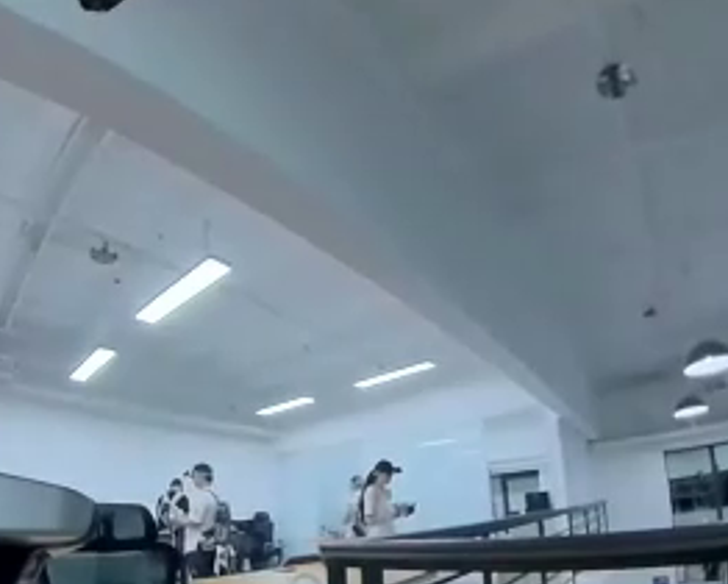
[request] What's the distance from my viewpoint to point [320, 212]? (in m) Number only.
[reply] 1.58
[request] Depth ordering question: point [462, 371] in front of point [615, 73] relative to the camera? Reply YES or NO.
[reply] NO
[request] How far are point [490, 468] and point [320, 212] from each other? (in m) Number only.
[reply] 4.39
